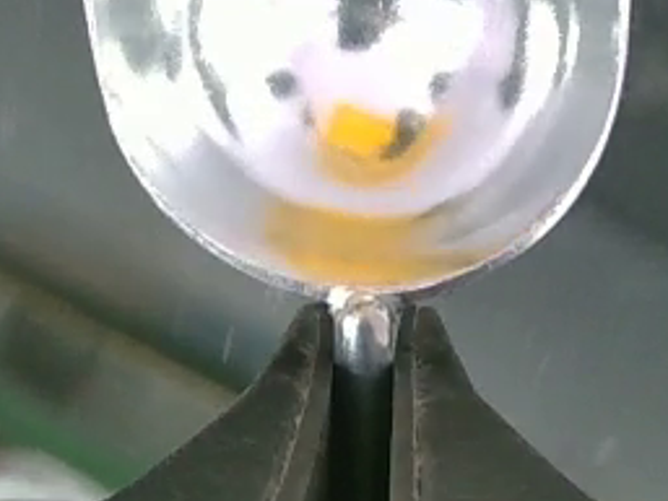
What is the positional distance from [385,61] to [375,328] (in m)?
0.033

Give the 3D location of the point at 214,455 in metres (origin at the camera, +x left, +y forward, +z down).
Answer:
(0.010, 0.090, 0.018)

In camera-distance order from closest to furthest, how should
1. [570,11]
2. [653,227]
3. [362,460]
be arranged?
[362,460] < [570,11] < [653,227]

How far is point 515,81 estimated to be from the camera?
0.124m

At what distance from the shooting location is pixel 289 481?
0.274 feet

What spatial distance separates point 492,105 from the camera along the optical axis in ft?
0.408

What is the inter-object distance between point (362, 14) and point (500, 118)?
0.021m

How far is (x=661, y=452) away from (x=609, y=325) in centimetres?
8.0

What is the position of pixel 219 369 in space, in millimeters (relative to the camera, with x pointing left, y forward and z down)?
(60, 560, 64)

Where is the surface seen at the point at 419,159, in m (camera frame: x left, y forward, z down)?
(-0.011, 0.125, -0.011)

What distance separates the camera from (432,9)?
12.1 cm

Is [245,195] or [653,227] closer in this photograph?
[245,195]

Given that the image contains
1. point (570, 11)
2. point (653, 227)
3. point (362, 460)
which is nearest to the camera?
point (362, 460)

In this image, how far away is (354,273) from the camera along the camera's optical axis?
0.124 m

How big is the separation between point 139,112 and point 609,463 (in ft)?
1.313

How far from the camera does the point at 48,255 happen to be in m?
0.557

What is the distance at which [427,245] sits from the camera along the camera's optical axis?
125 mm

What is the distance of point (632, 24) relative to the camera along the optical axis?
0.321m

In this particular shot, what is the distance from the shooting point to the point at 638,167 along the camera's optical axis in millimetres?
355

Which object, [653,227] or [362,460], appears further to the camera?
[653,227]

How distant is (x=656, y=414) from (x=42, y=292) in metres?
0.334
